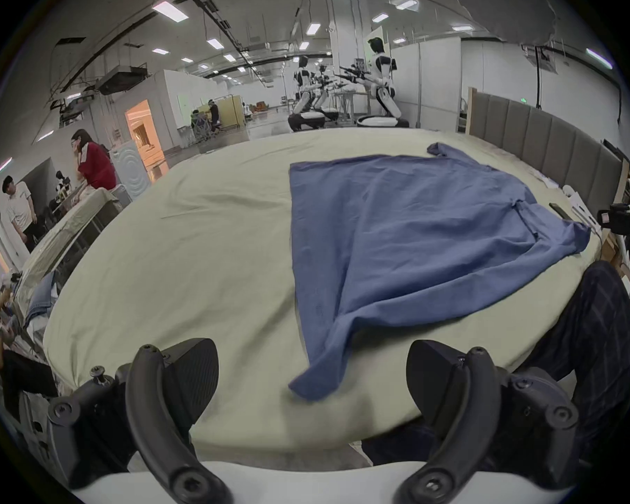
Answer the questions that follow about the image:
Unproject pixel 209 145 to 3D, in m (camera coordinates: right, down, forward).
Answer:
(-2.884, -2.905, 4.384)

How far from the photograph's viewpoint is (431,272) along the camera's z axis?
187mm

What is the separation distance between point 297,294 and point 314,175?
0.970 ft

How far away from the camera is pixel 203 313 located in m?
0.181

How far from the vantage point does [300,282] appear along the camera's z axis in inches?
7.98

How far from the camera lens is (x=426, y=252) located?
8.31 inches

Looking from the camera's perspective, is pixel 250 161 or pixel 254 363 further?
pixel 250 161

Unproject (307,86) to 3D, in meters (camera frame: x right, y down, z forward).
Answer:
(-0.134, -3.058, 2.800)

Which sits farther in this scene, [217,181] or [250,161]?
[250,161]

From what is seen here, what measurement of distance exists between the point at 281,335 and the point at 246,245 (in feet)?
0.460

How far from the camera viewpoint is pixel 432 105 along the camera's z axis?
7.449ft

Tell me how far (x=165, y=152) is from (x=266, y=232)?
794.1 cm

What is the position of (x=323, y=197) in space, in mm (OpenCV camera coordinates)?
(14, -93, 325)

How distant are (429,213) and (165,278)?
1.320 feet

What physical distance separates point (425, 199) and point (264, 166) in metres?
0.417

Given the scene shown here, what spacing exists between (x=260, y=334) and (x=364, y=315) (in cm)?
9.3

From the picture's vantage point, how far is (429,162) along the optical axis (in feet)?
1.441

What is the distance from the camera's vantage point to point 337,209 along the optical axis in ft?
0.965

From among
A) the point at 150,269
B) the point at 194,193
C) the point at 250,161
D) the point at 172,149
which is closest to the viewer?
the point at 150,269

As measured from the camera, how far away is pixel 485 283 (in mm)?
171

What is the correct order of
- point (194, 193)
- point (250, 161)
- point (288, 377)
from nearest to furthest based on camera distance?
1. point (288, 377)
2. point (194, 193)
3. point (250, 161)

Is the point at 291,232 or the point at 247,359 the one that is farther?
the point at 291,232

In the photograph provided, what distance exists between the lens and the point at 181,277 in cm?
22.2
